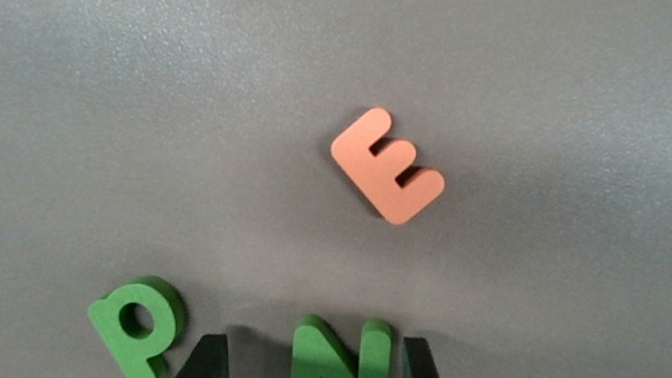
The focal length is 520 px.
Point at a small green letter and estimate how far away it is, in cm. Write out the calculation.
Pixel: (137, 346)
Edges: (110, 351), (184, 307)
Size in pixels = sqrt((184 - 110)^2 + (351 - 307)^2) = 86 px
Actual size ≈ 2.6 cm
Distance = focal length * actual size / size in pixels = 520 * 2.6 / 86 = 15.7 cm
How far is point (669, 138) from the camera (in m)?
0.15
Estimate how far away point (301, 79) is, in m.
0.15
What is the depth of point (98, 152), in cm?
15.9
